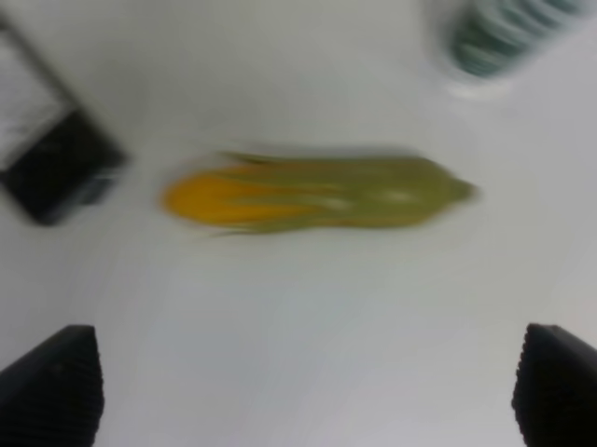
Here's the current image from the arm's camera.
**Question:** what is distance of the surface at column 357, row 90 to the camera
I need it in centimeters. Number only.
**Answer:** 39.7

**Question:** What's the depth of the surface at column 292, row 289 in this frame? I need it in centimeters. Number only.
**Answer:** 38.0

**Question:** depth from camera for the surface at column 379, row 142
I need it in centimeters. Number only.
**Answer:** 39.4

**Question:** Estimate the true distance between the surface at column 292, row 289 and the surface at column 471, row 431. I need it in centimeters. Number only.
**Answer:** 15.1

**Question:** Give the depth of the surface at column 306, row 129 relative to the camera. I need it in centimeters. Number only.
**Answer:** 39.1

**Question:** How far are the surface at column 323, row 52 and the surface at column 154, row 208 from each other? I need it in centimeters. Number only.
**Answer:** 15.8

**Question:** What's the spatial distance between the surface at column 306, row 129 and the surface at column 379, row 142? I need it in centimeters. Number only.
**Answer:** 5.1

